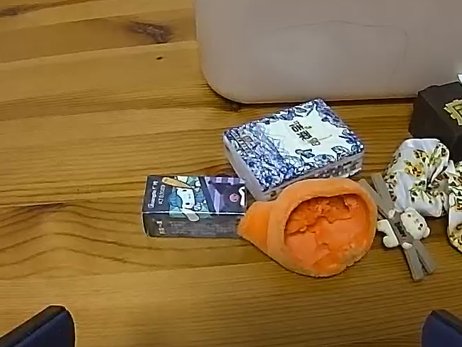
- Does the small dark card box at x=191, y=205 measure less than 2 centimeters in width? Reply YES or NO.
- NO
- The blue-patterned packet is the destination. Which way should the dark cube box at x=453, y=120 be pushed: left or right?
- left
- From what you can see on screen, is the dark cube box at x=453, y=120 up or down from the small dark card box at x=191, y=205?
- up
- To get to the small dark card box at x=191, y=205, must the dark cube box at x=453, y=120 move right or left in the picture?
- left
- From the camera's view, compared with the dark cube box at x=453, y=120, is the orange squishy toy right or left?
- left
